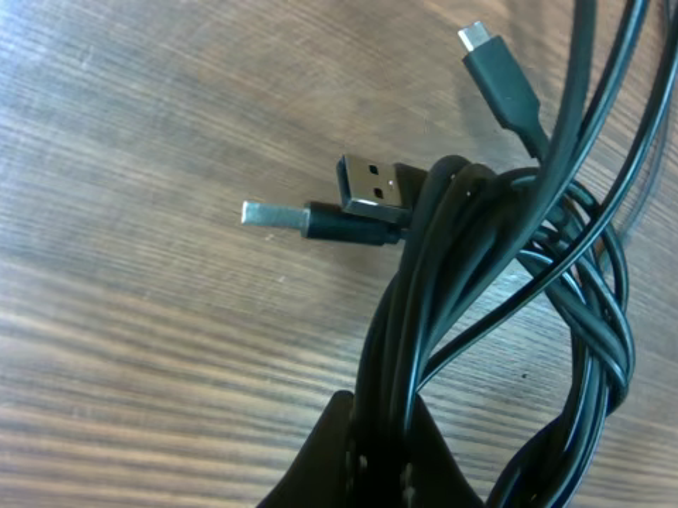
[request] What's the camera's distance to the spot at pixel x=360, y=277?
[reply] ~16.7 cm
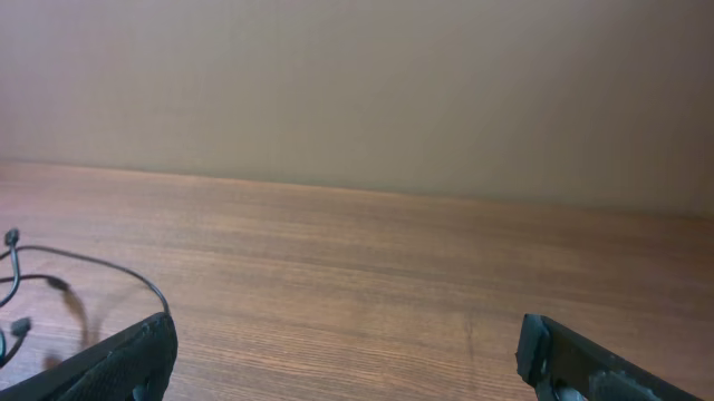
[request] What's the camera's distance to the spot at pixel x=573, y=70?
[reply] ~51.8 cm
